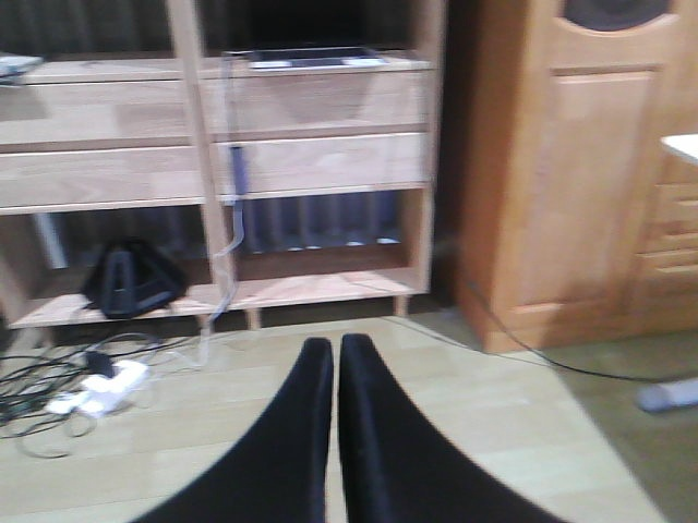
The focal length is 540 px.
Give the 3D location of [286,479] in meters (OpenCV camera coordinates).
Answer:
(-0.006, 0.030, 0.067)

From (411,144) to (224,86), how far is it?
47.8 cm

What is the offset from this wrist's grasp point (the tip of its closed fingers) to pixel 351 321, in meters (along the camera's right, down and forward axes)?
(0.041, 0.225, 1.528)

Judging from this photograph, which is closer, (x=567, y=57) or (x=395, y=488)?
(x=395, y=488)

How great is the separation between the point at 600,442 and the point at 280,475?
1380 millimetres

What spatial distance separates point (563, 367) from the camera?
1.452m

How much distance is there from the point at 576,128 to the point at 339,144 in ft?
1.789

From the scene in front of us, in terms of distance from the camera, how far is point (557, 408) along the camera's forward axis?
132.5 cm

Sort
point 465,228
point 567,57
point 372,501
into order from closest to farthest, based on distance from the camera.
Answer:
point 372,501 < point 567,57 < point 465,228

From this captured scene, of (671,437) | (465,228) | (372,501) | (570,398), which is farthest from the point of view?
(465,228)

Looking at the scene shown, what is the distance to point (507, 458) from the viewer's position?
1202 millimetres

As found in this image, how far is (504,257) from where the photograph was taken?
1.364 meters

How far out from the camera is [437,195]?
1715 millimetres

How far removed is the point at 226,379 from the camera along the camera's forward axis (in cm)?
143.3

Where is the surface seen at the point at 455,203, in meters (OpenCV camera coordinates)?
(0.345, -0.105, 1.588)

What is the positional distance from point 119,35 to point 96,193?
0.499m

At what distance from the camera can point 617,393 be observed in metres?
1.365

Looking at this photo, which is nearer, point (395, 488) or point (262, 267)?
point (395, 488)

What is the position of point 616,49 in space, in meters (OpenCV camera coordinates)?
(0.592, -0.403, 1.157)

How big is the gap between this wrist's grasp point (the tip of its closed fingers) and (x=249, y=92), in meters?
1.206

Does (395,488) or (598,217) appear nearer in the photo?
(395,488)

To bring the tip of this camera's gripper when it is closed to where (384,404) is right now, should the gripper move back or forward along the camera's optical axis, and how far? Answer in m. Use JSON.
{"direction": "back", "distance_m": 0.034}

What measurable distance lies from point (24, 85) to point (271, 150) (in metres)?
0.549

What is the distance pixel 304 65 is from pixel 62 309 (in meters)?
0.952

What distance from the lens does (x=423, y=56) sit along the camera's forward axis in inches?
52.60

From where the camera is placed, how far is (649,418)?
4.230 ft

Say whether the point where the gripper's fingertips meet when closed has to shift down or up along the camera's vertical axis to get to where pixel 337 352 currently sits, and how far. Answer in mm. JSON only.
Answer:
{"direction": "down", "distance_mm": 257}
